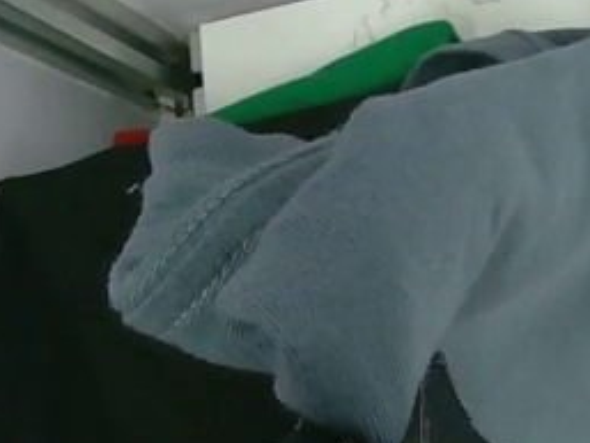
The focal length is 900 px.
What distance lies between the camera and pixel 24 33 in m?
0.389

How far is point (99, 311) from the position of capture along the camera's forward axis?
349 mm

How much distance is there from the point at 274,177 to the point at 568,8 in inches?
10.67

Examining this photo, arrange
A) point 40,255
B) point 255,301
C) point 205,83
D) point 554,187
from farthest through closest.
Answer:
point 205,83
point 40,255
point 554,187
point 255,301

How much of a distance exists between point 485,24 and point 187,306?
28.8 cm

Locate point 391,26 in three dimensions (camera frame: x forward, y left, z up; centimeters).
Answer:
(40.4, -4.4, 8.7)

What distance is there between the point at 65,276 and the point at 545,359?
216 millimetres

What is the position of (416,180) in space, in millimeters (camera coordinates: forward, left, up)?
(133, -18, 6)

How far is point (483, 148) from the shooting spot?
5.68 inches

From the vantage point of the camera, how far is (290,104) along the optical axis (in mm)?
392

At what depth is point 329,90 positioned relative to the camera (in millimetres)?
384

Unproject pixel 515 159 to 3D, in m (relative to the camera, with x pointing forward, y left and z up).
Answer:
(0.149, -0.037, 0.010)

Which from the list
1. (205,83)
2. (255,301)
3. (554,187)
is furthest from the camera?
(205,83)

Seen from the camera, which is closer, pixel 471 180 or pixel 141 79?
pixel 471 180

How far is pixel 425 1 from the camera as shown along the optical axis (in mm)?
399

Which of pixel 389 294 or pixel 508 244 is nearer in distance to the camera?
pixel 389 294

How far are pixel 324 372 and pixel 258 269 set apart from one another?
0.019m

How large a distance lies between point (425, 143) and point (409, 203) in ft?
0.046

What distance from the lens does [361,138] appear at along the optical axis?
0.457 ft

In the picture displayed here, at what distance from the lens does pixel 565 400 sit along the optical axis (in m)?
0.198

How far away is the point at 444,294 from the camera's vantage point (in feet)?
0.415

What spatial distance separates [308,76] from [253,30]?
0.049 metres
